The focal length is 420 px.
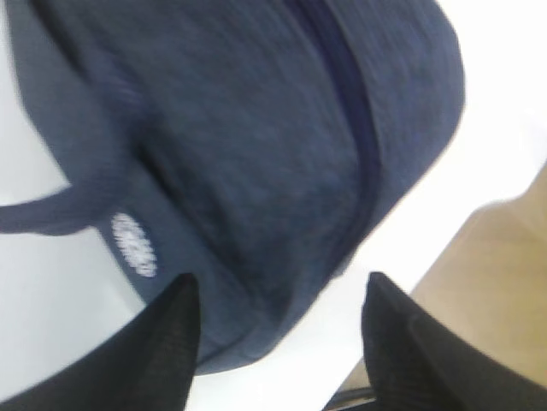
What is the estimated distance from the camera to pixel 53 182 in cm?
29.2

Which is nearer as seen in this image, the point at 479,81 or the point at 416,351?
the point at 416,351

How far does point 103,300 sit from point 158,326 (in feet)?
0.63

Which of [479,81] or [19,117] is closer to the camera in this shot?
[19,117]

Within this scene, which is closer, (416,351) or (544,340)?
(416,351)

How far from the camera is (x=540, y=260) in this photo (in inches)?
14.11

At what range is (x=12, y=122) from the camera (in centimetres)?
30.4

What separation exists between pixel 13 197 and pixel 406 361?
27.9cm

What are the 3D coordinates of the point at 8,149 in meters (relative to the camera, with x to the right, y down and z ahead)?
(-0.184, -0.029, 0.295)

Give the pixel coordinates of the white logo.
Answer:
[134,243]

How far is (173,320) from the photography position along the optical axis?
92mm

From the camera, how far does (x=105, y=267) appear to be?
266mm

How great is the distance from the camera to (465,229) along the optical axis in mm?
346

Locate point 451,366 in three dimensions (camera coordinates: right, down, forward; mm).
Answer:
(31, 30, 74)

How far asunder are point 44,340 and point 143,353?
202 mm

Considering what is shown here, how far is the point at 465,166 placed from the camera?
0.37 meters

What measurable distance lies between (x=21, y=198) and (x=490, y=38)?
18.61 inches

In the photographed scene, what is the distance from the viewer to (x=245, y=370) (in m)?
0.26

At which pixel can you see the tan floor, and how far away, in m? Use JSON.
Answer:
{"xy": [488, 282], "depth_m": 0.338}
